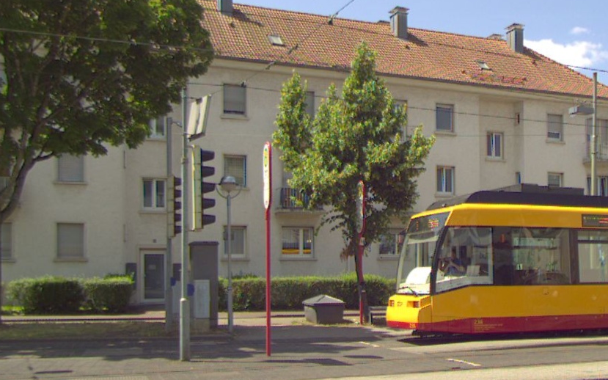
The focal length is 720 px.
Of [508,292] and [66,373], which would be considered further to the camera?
[508,292]

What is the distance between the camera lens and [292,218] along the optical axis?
3183 centimetres

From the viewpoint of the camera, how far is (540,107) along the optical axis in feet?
120

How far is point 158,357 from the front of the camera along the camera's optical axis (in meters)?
12.1

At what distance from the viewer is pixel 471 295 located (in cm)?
1523

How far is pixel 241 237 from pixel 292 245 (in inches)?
239

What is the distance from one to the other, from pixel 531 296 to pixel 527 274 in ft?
1.65

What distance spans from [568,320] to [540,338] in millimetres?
2269

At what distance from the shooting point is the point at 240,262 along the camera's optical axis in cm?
3093

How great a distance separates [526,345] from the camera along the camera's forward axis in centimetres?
1315

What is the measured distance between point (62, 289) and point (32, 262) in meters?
4.48

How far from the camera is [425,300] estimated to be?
15.2 metres

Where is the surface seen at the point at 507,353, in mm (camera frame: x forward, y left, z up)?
(11999, -3509, -2691)

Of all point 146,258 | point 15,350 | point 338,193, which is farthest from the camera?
point 146,258

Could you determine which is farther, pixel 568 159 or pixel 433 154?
pixel 568 159

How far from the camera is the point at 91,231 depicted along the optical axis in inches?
1150

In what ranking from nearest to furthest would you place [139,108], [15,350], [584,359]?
[584,359]
[15,350]
[139,108]

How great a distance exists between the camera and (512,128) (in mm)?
36332

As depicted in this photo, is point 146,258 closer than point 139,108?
No

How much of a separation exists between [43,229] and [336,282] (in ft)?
37.2

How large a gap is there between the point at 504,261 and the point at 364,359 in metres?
5.27

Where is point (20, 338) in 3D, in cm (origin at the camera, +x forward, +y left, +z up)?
(1537, 581, -298)

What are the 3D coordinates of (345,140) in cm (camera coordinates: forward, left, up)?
(2013, -117, 130)
